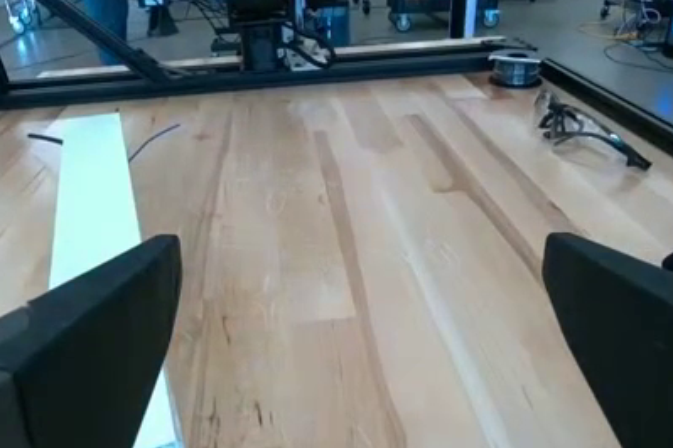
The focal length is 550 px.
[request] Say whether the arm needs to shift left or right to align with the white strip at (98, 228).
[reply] left
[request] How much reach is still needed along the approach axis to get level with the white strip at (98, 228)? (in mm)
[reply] 201
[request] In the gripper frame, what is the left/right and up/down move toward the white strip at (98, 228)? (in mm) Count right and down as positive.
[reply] (-143, 90)
